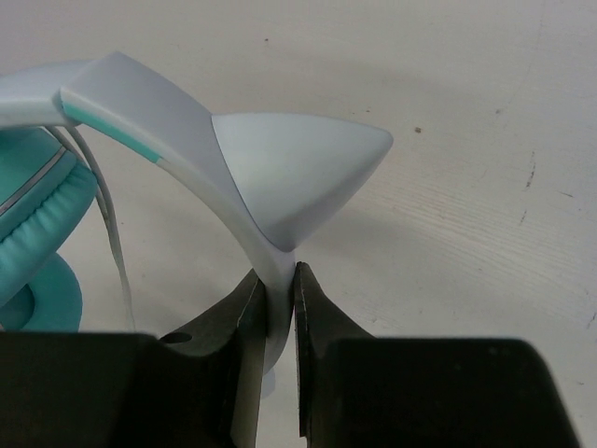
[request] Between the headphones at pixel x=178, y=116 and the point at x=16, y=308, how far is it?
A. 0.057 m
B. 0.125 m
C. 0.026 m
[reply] B
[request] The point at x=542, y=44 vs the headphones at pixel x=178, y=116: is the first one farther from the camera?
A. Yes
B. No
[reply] A
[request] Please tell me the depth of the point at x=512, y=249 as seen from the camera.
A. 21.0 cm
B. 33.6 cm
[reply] B
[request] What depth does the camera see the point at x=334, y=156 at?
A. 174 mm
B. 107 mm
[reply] B
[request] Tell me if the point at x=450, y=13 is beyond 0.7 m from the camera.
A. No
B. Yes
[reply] A
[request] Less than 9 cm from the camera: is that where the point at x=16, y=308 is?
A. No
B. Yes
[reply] A
